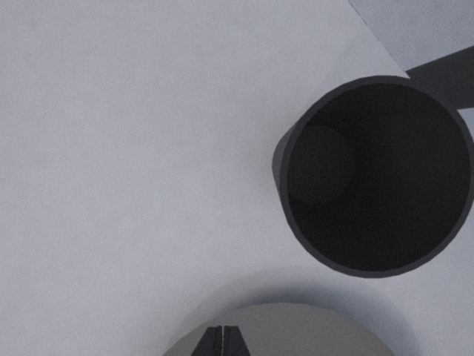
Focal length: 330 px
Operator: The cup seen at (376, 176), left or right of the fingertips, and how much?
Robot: 87 millimeters to the right
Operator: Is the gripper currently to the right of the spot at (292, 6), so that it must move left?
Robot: no
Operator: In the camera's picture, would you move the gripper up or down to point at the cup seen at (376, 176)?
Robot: up
